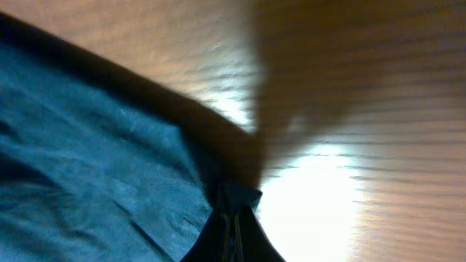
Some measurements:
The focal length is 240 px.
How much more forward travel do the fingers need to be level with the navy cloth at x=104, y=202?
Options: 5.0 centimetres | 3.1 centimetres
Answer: 3.1 centimetres
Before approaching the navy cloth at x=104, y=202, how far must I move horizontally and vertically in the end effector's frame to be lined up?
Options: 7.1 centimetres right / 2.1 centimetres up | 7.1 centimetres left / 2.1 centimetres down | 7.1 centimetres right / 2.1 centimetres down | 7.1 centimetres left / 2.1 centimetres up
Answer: 7.1 centimetres left / 2.1 centimetres down
